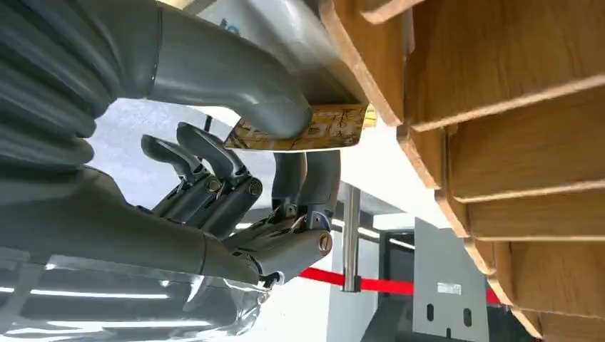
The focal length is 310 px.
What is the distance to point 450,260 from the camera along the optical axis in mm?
997

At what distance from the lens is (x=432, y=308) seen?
952 millimetres
